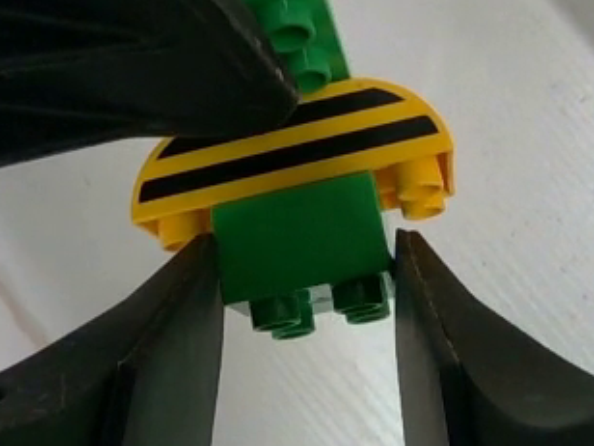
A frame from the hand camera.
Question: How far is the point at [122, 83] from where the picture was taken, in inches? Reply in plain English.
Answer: I'd say 4.4 inches.

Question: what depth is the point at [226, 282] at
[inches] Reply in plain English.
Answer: Its depth is about 5.5 inches.

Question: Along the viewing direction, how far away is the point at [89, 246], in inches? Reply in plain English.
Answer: The point at [89, 246] sits about 10.3 inches away.

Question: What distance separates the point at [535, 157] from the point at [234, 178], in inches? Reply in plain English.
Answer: Roughly 4.6 inches.

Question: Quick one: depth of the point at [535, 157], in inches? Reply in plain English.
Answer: 8.9 inches.

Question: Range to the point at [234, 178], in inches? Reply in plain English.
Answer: About 5.6 inches from the camera.

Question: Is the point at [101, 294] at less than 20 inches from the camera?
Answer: yes

